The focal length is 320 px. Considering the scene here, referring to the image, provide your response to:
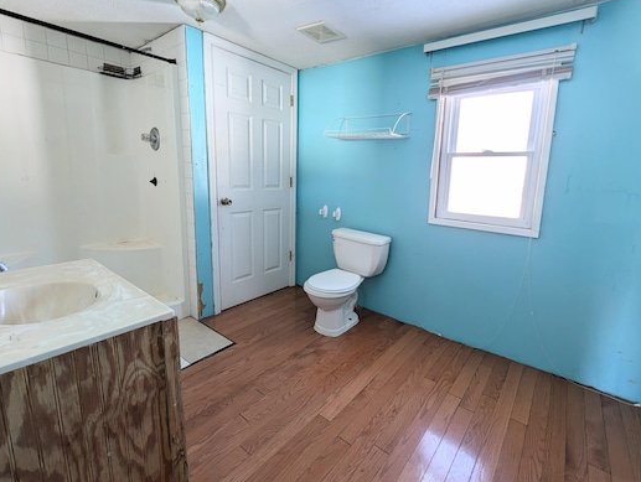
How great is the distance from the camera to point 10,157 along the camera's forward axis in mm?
2238

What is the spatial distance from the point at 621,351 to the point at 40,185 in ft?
12.4

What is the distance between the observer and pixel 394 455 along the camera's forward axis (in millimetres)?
1359

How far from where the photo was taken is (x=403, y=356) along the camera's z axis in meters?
2.03

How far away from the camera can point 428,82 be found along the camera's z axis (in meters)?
2.02

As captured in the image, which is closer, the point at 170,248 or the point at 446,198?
the point at 446,198

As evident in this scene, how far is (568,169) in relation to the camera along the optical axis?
161cm

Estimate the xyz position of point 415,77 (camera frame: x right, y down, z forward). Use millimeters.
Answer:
(664, -1128, 2071)

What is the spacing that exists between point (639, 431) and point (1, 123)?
400 centimetres

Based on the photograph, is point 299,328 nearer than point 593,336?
No

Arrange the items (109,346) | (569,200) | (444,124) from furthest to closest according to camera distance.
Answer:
(444,124) > (569,200) > (109,346)

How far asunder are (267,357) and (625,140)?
7.54 feet

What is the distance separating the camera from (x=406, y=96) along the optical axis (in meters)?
2.14

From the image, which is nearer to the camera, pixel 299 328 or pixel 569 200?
pixel 569 200

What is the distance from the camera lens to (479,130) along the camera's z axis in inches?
75.5

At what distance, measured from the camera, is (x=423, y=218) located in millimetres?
2189

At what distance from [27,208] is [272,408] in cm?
220

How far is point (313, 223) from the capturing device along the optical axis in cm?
296

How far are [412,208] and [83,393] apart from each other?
1965 millimetres

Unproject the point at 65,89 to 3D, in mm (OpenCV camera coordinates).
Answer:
(-1831, -1103, 2393)

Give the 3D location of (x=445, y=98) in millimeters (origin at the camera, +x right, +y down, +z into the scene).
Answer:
(830, -940, 1972)

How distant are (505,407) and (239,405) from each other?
4.44 ft

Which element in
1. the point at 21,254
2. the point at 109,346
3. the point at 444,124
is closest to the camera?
the point at 109,346
